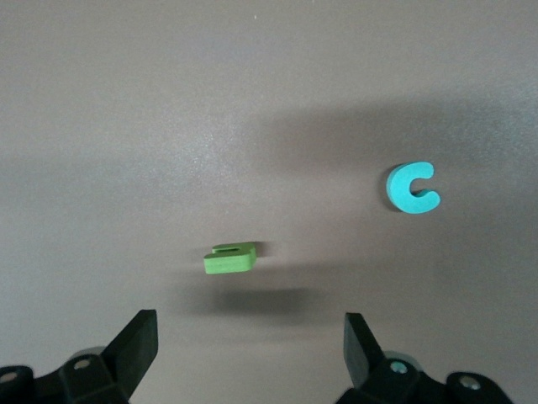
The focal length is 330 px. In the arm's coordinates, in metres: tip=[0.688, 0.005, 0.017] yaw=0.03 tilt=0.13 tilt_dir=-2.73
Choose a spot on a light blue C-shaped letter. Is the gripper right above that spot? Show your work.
Light blue C-shaped letter: at (412, 204)
Where the gripper would land: (257, 312)
Error right in the picture ≈ 0.079 m
Error up in the picture ≈ 0.063 m
Picture right, in the arm's axes = (cos(yaw), sin(yaw)) = (cos(0.03), sin(0.03)) = (1.000, 0.030)
Picture up, in the arm's axes = (-sin(yaw), cos(yaw)) = (-0.030, 1.000)
Move = error right * picture right + error up * picture up = 0.079 * (1.000, 0.030) + 0.063 * (-0.030, 1.000) = (0.077, 0.065) m
Goal = tip + move = (0.688, 0.005) + (0.077, 0.065) = (0.765, 0.070) m
Length of the move = sqrt(0.077^2 + 0.065^2) = 0.101 m
Lined up (within 0.02 m)? 0.101 >= 0.02, so no
